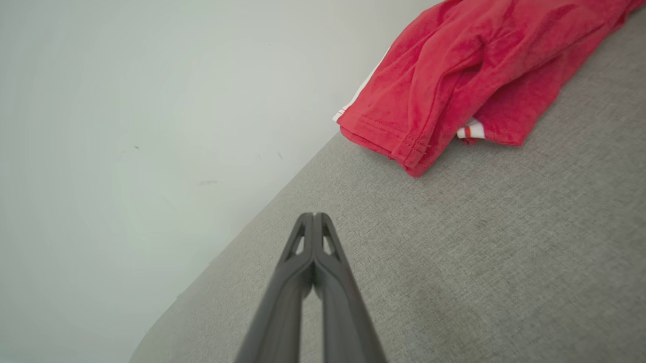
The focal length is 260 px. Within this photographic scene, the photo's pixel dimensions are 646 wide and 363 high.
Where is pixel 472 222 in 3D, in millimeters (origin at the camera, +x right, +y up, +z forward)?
(94, -26, 166)

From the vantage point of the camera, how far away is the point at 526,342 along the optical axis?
0.119 meters

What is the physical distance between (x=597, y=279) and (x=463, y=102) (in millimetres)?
106

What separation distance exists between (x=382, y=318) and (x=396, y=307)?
0.012 meters

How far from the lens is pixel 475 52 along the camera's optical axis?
0.506ft

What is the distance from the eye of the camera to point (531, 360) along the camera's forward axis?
0.114m

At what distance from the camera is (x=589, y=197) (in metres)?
0.129

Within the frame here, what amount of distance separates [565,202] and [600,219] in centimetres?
1.7

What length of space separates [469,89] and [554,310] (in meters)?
0.121

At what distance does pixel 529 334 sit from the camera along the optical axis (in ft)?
0.391

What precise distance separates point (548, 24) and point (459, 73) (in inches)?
1.94

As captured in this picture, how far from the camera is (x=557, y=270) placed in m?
0.124

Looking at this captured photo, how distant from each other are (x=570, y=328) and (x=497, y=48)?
0.146 m

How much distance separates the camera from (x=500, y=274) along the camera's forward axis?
0.461 ft

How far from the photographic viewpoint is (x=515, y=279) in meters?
0.135

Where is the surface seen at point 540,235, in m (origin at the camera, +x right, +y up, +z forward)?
(0.113, -0.028, 0.137)

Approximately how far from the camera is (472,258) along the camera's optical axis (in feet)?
0.509

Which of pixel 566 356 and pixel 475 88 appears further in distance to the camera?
pixel 475 88

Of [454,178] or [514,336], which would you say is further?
[454,178]

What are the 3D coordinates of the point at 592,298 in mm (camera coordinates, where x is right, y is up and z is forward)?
(116, -51, 110)

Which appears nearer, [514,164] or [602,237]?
[602,237]
